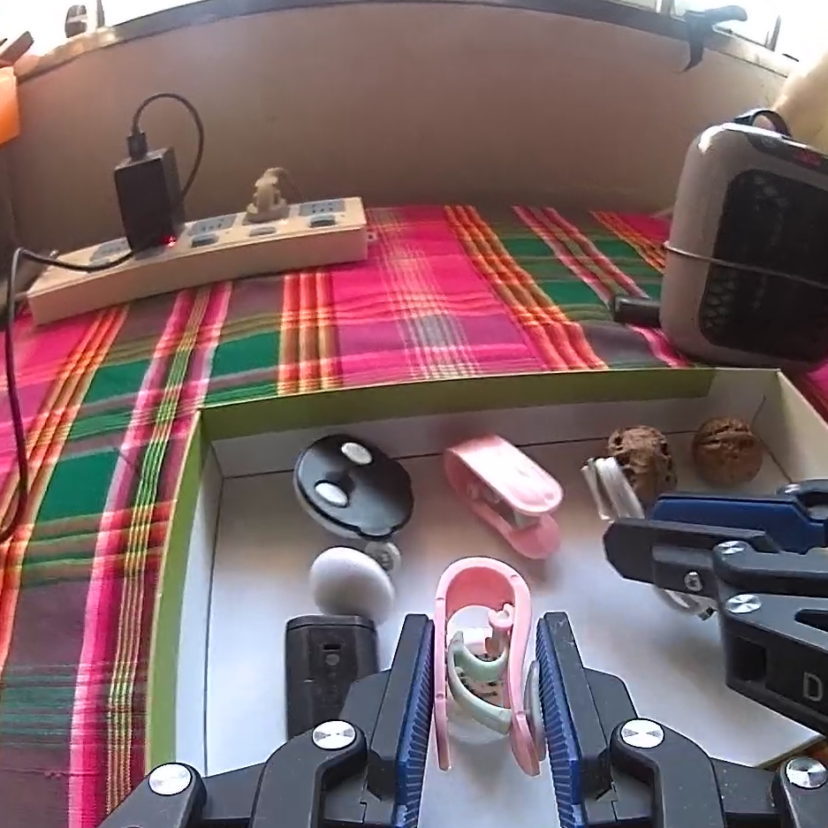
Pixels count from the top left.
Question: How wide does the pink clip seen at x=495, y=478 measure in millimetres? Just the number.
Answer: 26

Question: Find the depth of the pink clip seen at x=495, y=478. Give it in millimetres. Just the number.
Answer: 168

